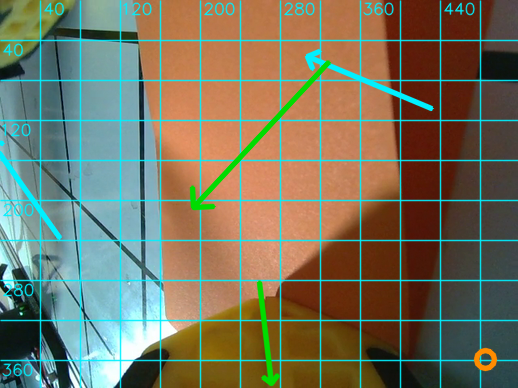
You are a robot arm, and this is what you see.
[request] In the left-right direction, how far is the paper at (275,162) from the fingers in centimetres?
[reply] That's 0.2 centimeters to the right.
